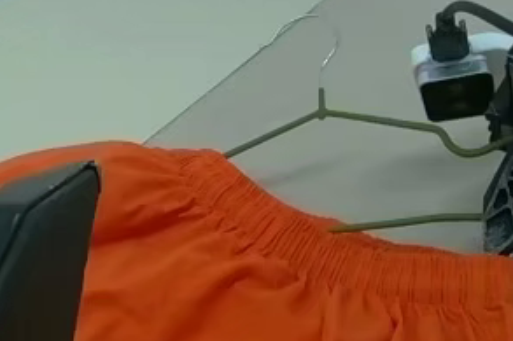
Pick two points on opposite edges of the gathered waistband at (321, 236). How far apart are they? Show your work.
True span ≈ 18.5 cm
Opposite edges: (190, 189), (504, 303)
Apparent span = √((504 - 190)² + (303 - 189)²) = 334 px
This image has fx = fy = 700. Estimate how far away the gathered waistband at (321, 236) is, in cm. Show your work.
Depth = focal length · true span / apparent span = 700 · 18.5 / 334 = 38.8 cm
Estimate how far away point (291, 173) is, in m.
0.48
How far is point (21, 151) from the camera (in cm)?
54.6
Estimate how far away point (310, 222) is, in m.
0.40
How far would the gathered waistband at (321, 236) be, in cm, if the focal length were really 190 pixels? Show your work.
Depth = focal length · true span / apparent span = 190 · 18.5 / 334 = 10.5 cm
